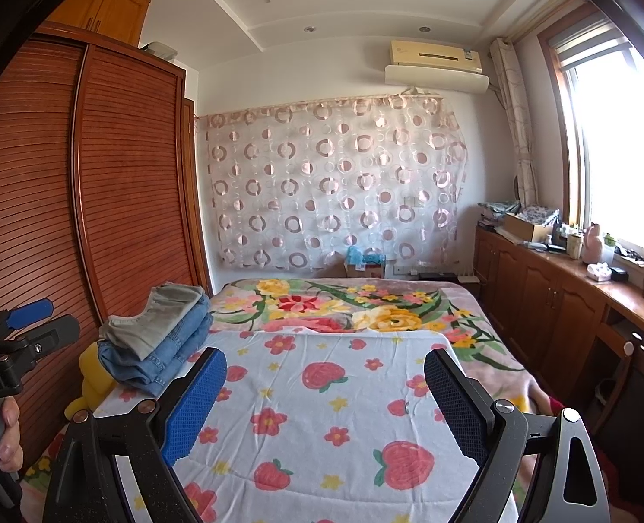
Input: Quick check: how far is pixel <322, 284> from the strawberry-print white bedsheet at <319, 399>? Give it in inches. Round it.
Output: 40 in.
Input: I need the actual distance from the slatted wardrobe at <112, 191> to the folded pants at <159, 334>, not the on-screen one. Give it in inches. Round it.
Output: 27 in.
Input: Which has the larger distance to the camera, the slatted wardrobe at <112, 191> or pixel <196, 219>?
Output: Pixel <196, 219>.
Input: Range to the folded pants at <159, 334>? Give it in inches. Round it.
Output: 15 in.
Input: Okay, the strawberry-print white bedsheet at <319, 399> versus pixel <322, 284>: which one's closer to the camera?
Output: The strawberry-print white bedsheet at <319, 399>.
